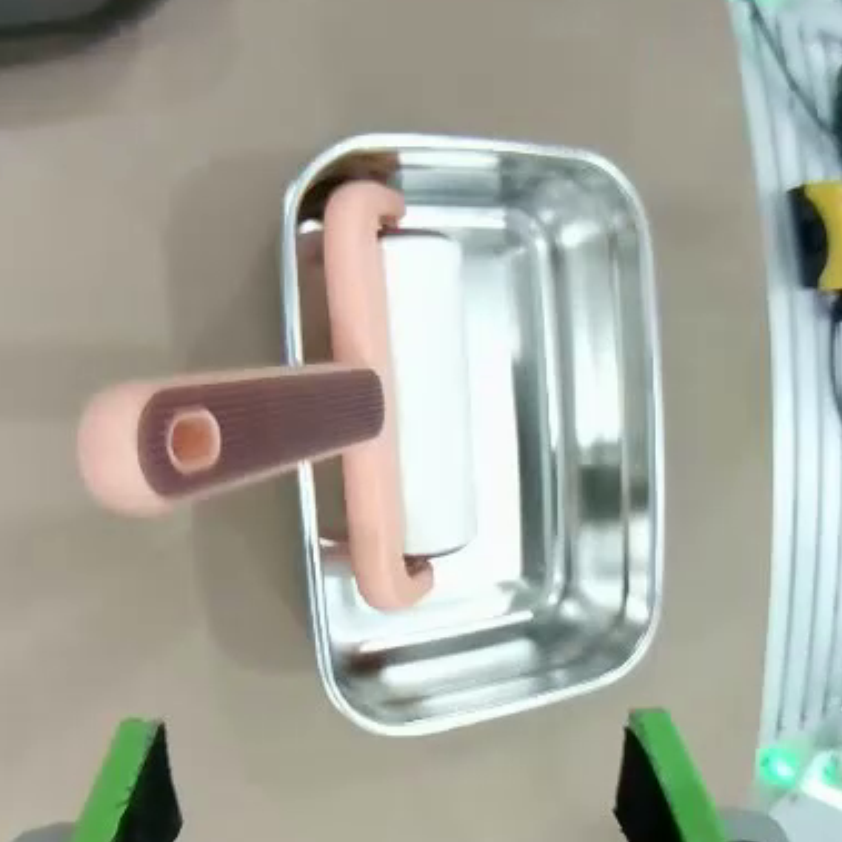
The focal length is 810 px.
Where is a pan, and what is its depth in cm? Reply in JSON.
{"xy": [598, 412], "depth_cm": 29.7}
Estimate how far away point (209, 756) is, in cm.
29.2
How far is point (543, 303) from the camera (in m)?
0.306
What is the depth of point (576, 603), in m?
0.313
